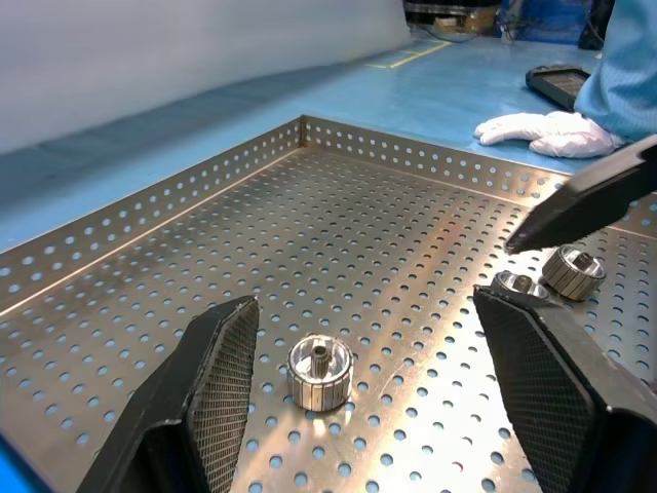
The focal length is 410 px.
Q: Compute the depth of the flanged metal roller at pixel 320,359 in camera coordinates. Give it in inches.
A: Roughly 8.1 in.
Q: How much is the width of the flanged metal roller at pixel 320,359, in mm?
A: About 34 mm across.
